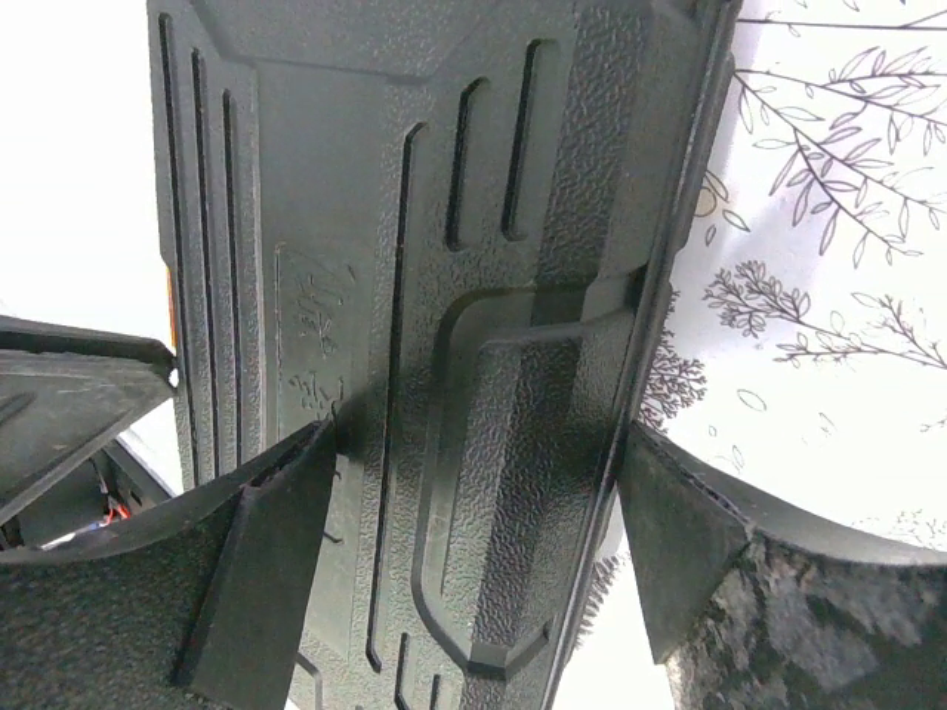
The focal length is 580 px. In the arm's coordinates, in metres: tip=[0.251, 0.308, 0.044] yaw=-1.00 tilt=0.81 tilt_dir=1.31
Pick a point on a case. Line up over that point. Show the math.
Case: at (444, 221)
Going straight down, the gripper lands at: (476, 434)
Error right in the picture ≈ 0.010 m, after correcting for the viewing angle (in raw pixels, the point is left of the landing spot)
Error up in the picture ≈ 0.055 m
Picture right, in the arm's axes = (cos(yaw), sin(yaw)) = (cos(-1.00), sin(-1.00)) = (0.540, -0.841)
Picture up, in the arm's axes = (-sin(yaw), cos(yaw)) = (0.841, 0.540)
Move = error right · picture right + error up · picture up = 0.010 · (0.540, -0.841) + 0.055 · (0.841, 0.540) = (0.052, 0.021) m
New position = tip + move = (0.251, 0.308) + (0.052, 0.021) = (0.303, 0.329) m
Length of the move = √(0.052² + 0.021²) = 0.056 m
Lined up before moving (within 0.02 m)? 0.056 ≥ 0.02, so no
